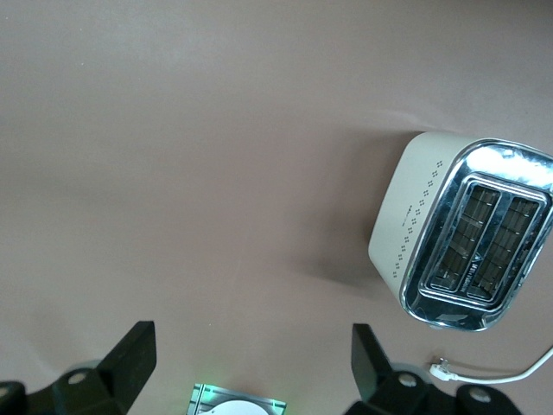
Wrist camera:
Operator: Looking at the image, how far left or right of the fingertips is the toaster?
Robot: right 24.8 cm
Operator: Question for the scene: gripper goes 40 cm ahead in its facing direction — is the toaster still beyond it? (yes/no)
Robot: no
Operator: Up-down offset from the TCP line to the toaster, per the wrist camera?
Robot: up 0.3 cm
